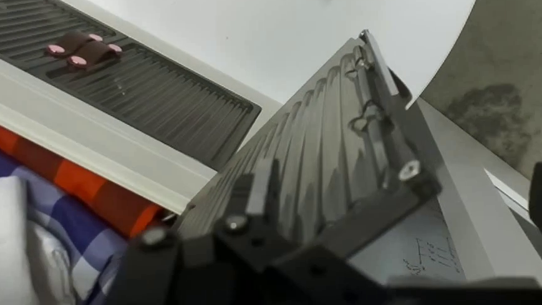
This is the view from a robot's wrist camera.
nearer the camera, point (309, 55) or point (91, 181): point (91, 181)
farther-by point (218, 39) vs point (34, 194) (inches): 10.2
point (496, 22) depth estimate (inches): 53.6
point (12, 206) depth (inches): 14.5
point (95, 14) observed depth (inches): 25.2
